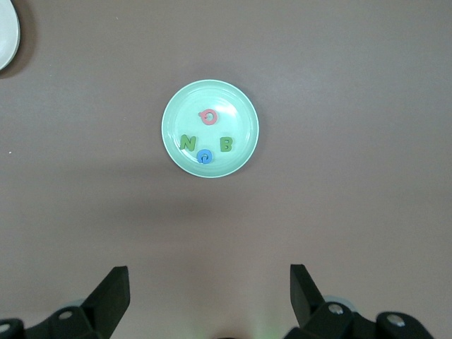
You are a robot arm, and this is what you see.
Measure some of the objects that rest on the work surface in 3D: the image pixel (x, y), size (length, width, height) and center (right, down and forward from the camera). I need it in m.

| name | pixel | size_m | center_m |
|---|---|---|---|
| mint green plate | [210, 128] | [0.194, 0.193, 0.020] | [-0.032, -0.082, 0.571] |

